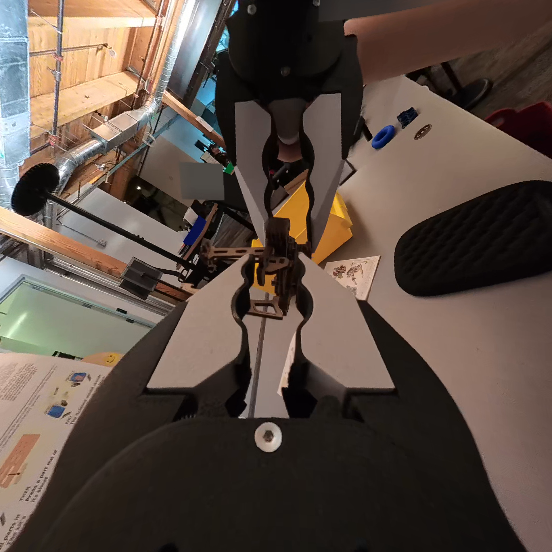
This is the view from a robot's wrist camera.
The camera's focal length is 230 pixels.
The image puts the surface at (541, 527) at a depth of seventeen centimetres.
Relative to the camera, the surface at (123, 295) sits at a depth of four hundred thirty-seven centimetres.
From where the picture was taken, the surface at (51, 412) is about thirty-seven centimetres away.
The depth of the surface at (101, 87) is four hundred twenty-two centimetres.
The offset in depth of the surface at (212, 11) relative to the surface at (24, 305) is one hundred eleven centimetres.
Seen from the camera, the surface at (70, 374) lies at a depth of forty-one centimetres.
